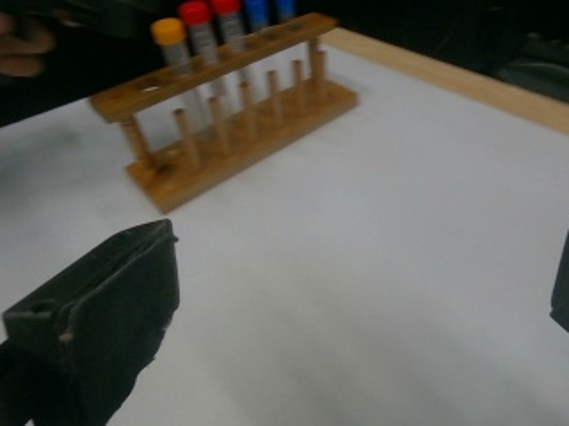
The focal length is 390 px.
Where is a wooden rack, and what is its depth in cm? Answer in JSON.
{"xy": [175, 173], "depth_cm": 33.7}
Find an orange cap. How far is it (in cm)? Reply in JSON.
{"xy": [166, 29], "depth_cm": 28.5}
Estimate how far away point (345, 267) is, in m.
0.278
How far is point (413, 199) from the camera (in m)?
0.323
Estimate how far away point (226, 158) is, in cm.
34.8
